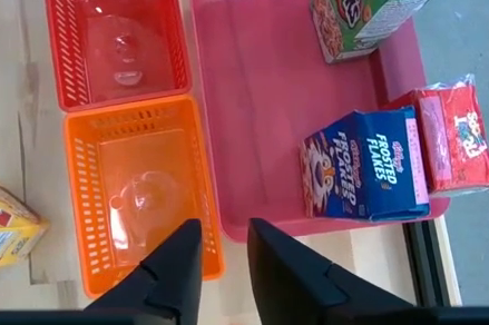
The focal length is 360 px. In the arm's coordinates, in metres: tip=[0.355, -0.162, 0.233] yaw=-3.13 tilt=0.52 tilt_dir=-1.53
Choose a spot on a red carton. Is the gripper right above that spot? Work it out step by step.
Red carton: at (455, 134)
Spot straight below the gripper: (216, 238)
Error right in the image ≈ 0.149 m
Error up in the image ≈ 0.064 m
Image right, in the arm's axes = (cos(yaw), sin(yaw)) = (cos(-3.13), sin(-3.13)) = (-1.000, -0.012)
Image up, in the arm's axes = (-sin(yaw), cos(yaw)) = (0.012, -1.000)
Move = error right × image right + error up × image up = 0.149 × (-1.000, -0.012) + 0.064 × (0.012, -1.000) = (-0.148, -0.066) m
Goal = tip + move = (0.355, -0.162) + (-0.148, -0.066) = (0.207, -0.228) m
Length of the move = √((-0.148)² + (-0.066)²) = 0.162 m
Lined up (within 0.02 m)? 0.162 ≥ 0.02, so no
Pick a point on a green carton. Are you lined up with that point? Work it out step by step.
Green carton: at (364, 10)
Spot straight below the gripper: (216, 238)
Error right in the image ≈ 0.115 m
Error up in the image ≈ 0.173 m
Image right, in the arm's axes = (cos(yaw), sin(yaw)) = (cos(-3.13), sin(-3.13)) = (-1.000, -0.012)
Image up, in the arm's axes = (-sin(yaw), cos(yaw)) = (0.012, -1.000)
Move = error right × image right + error up × image up = 0.115 × (-1.000, -0.012) + 0.173 × (0.012, -1.000) = (-0.113, -0.174) m
Goal = tip + move = (0.355, -0.162) + (-0.113, -0.174) = (0.242, -0.336) m
Length of the move = √((-0.113)² + (-0.174)²) = 0.207 m
Lined up (within 0.02 m)? 0.207 ≥ 0.02, so no
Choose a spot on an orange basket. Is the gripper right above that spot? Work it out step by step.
Orange basket: at (135, 189)
Spot straight below the gripper: (216, 238)
Error right in the image ≈ -0.076 m
Error up in the image ≈ 0.046 m
Image right, in the arm's axes = (cos(yaw), sin(yaw)) = (cos(-3.13), sin(-3.13)) = (-1.000, -0.012)
Image up, in the arm's axes = (-sin(yaw), cos(yaw)) = (0.012, -1.000)
Move = error right × image right + error up × image up = -0.076 × (-1.000, -0.012) + 0.046 × (0.012, -1.000) = (0.077, -0.045) m
Goal = tip + move = (0.355, -0.162) + (0.077, -0.045) = (0.432, -0.207) m
Length of the move = √(0.077² + (-0.045)²) = 0.089 m
Lined up (within 0.02 m)? 0.089 ≥ 0.02, so no
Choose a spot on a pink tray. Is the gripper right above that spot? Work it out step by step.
Pink tray: at (272, 110)
Spot straight below the gripper: (216, 238)
Error right in the image ≈ 0.057 m
Error up in the image ≈ 0.124 m
Image right, in the arm's axes = (cos(yaw), sin(yaw)) = (cos(-3.13), sin(-3.13)) = (-1.000, -0.012)
Image up, in the arm's axes = (-sin(yaw), cos(yaw)) = (0.012, -1.000)
Move = error right × image right + error up × image up = 0.057 × (-1.000, -0.012) + 0.124 × (0.012, -1.000) = (-0.056, -0.125) m
Goal = tip + move = (0.355, -0.162) + (-0.056, -0.125) = (0.299, -0.287) m
Length of the move = √((-0.056)² + (-0.125)²) = 0.137 m
Lined up (within 0.02 m)? 0.137 ≥ 0.02, so no
